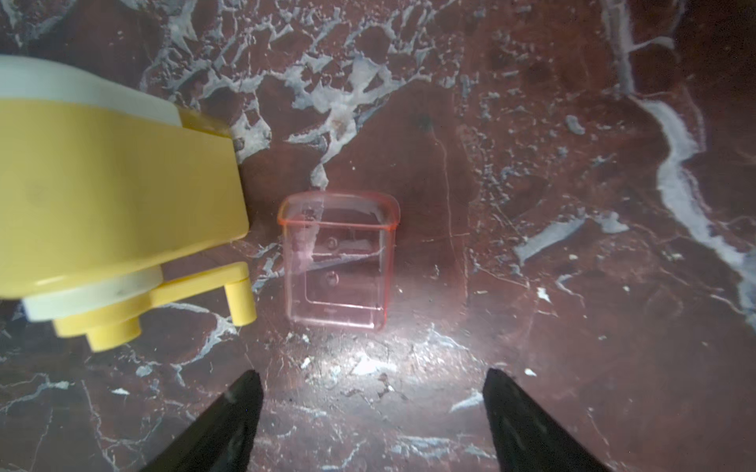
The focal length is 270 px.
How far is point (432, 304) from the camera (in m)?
0.14
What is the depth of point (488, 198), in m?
0.13
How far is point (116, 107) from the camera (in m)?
0.09
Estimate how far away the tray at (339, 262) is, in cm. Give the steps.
Real size ≈ 6.0 cm
Edges: (282, 252), (392, 263)
Size in the image = √((392 - 282)² + (263 - 252)²) = 111 px
Depth = focal length × real size / size in the image = 270 × 6.0 / 111 = 14.6 cm
